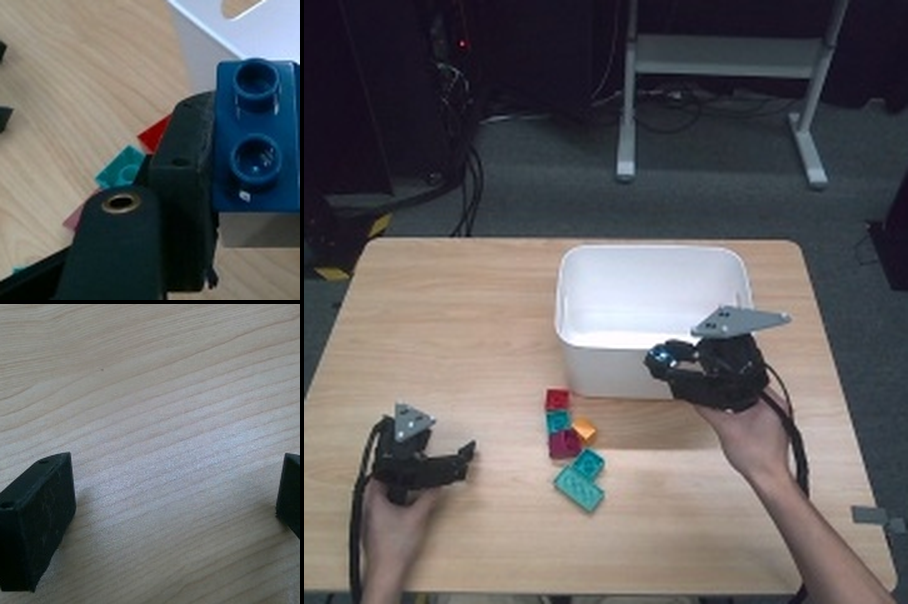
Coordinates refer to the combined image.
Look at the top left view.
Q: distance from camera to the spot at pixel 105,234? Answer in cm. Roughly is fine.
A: 7 cm.
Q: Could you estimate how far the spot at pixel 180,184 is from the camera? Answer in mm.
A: 75 mm.
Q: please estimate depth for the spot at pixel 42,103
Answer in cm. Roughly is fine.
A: 38 cm.
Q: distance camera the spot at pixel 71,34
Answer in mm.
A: 426 mm.
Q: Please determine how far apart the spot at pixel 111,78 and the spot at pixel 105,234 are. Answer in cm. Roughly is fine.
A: 32 cm.
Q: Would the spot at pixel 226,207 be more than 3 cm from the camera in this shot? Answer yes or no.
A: Yes.
